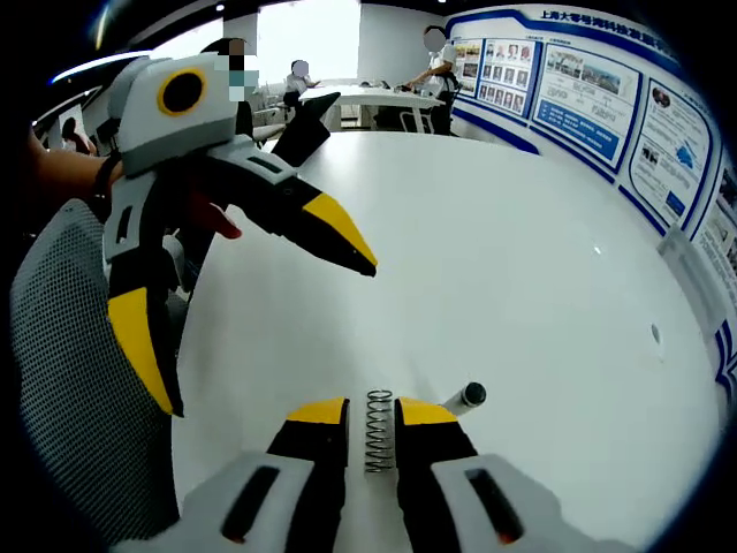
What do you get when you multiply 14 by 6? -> 84
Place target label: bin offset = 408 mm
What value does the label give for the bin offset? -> 408 mm
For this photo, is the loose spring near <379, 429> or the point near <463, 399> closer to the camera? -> point near <463, 399>
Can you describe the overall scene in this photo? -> A gripper with black and yellow fingertips is at a white table in a bright office-like room, with another similar gripper at the left. Small parts lie on the tabletop, and people sit around another white table in the background. The wall on the right is covered with blue and white display panels.
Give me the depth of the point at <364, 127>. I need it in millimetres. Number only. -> 3241
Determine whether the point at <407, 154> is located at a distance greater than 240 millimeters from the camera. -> Yes.
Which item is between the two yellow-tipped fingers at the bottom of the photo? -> Spring
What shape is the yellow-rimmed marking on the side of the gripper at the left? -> Circle
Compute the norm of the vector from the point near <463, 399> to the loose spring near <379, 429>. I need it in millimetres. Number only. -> 64
